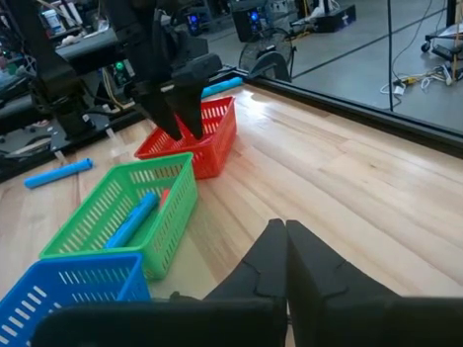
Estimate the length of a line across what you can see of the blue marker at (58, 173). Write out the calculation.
Physical size ≈ 12.4 cm
Opposite edges: (25, 185), (92, 162)
Apparent size = sqrt((92 - 25)^2 + (185 - 162)^2) = 71 px
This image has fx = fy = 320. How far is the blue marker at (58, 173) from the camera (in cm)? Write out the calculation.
Depth = focal length * physical size / apparent size = 320 * 12.4 / 71 = 55.9 cm
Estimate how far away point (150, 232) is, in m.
0.280
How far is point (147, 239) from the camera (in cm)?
27.2
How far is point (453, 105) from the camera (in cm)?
206.8
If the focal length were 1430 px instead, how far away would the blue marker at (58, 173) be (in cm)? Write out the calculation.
Depth = focal length * physical size / apparent size = 1430 * 12.4 / 71 = 249.7 cm
